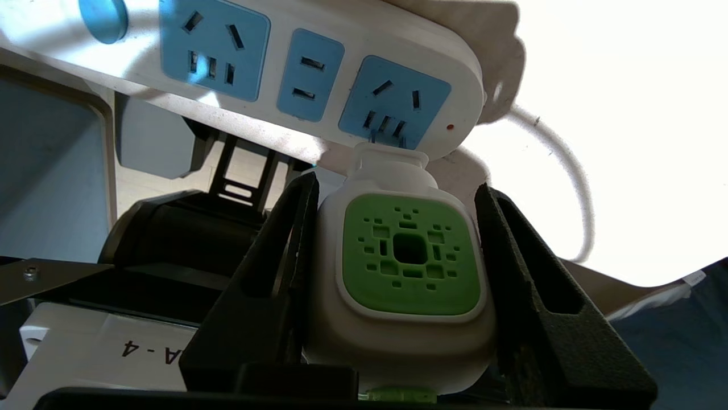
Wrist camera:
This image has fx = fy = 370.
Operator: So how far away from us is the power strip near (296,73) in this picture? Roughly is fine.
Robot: The camera sees the power strip near (296,73) at a depth of 6in.
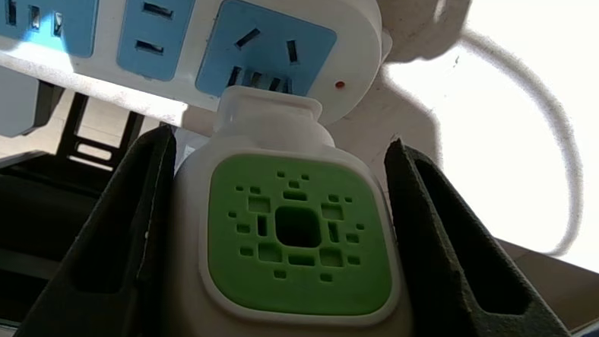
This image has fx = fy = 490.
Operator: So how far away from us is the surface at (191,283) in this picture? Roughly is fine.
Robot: The camera sees the surface at (191,283) at a depth of 3in.
